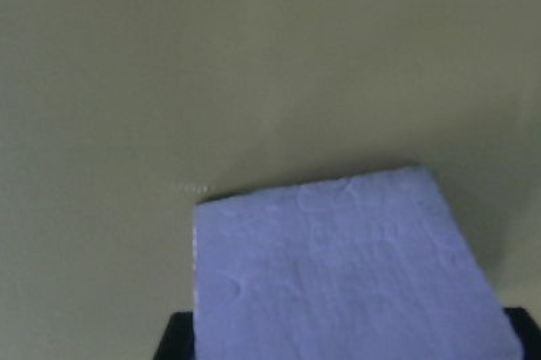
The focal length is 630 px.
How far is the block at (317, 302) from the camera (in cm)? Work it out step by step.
Actual span ≈ 6.2 cm
Opposite edges: (194, 302), (497, 302)
Span in pixels = 497 - 194 = 303 px
Depth = focal length * actual span / span in pixels = 630 * 6.2 / 303 = 12.9 cm
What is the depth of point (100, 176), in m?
0.158
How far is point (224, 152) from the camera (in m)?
0.159
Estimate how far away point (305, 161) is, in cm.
16.4
